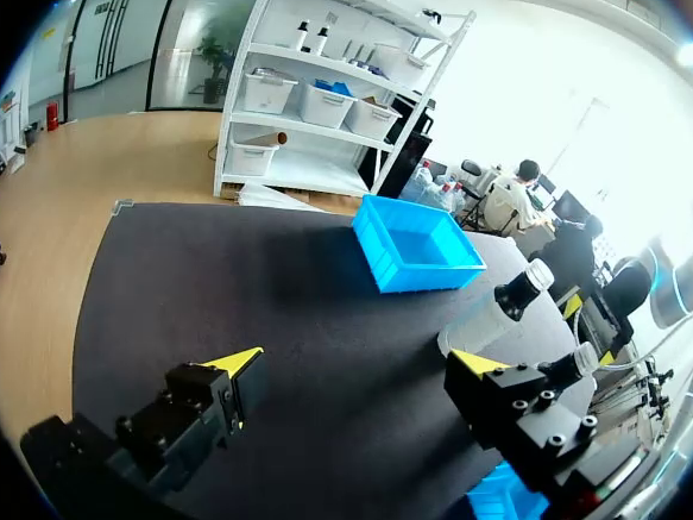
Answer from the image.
closer: point (443, 423) or point (315, 174):
Point (443, 423)
point (451, 145) / point (369, 286) distance:
2.4m
point (465, 221) depth beyond point (369, 286):
1.8m
point (451, 145) depth from viewpoint:
2.2m
range point (465, 221) to point (443, 423):
2.2m
distance from point (478, 151) to point (315, 174):
1.8m
lens-to-point (549, 181) distance:
2.0m
